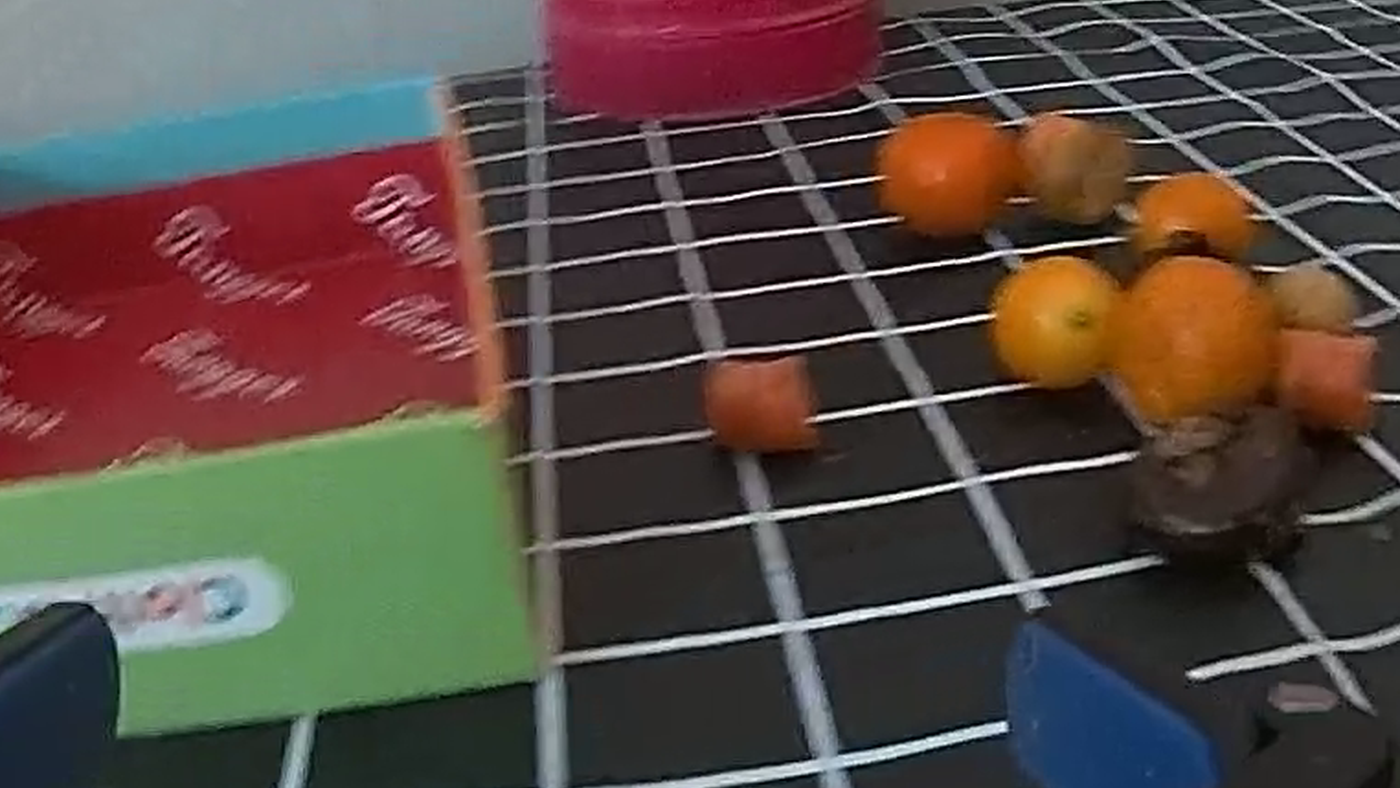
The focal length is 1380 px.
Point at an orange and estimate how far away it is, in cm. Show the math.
Pixel: (1057, 303)
Edges: (1036, 386), (1064, 255)
Apparent size = sqrt((1064 - 1036)^2 + (386 - 255)^2) = 134 px
True size ≈ 3.1 cm
Distance = focal length * true size / apparent size = 1380 * 3.1 / 134 = 31.9 cm
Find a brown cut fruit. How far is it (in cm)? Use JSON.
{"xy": [761, 405], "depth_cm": 30.4}
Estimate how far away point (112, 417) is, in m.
0.362
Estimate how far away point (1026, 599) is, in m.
0.247
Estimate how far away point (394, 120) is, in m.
0.413
